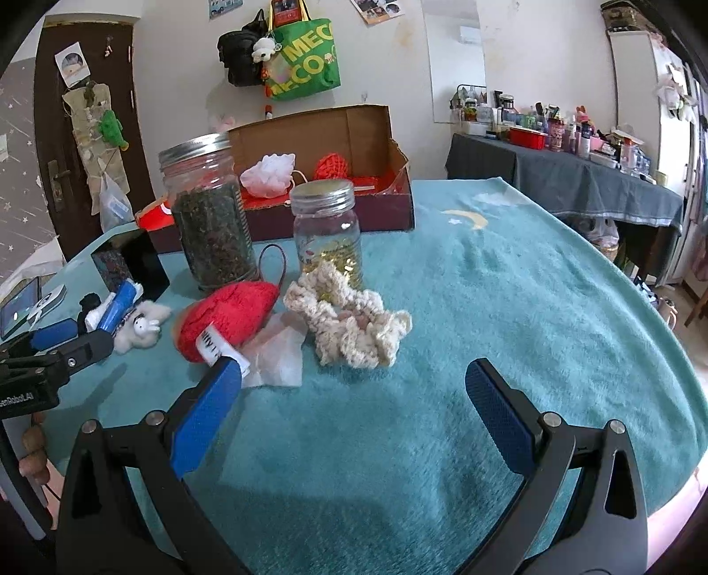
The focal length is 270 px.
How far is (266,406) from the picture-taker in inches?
4.82

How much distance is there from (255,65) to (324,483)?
4.498 feet

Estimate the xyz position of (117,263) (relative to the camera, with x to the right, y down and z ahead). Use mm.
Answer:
(-213, -17, 181)

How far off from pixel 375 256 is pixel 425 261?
4.5cm

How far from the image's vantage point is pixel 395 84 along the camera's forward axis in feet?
3.45

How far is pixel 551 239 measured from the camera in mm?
237

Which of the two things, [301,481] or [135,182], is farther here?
[135,182]

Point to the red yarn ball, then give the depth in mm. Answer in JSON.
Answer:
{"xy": [228, 316], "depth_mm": 130}

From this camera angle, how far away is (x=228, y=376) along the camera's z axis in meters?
0.10

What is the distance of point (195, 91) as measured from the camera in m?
1.07

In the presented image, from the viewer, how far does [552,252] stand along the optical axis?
8.55 inches

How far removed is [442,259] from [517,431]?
0.18 meters

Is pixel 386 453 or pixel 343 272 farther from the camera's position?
pixel 343 272

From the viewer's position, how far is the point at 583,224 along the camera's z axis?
0.90 meters

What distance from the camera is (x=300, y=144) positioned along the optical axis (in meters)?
0.46

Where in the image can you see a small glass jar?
(328,232)

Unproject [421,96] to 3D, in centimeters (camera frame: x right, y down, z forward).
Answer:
(33.6, -90.1, 107.3)

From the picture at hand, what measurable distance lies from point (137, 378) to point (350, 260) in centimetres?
17.3

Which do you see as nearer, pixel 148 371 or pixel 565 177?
pixel 148 371
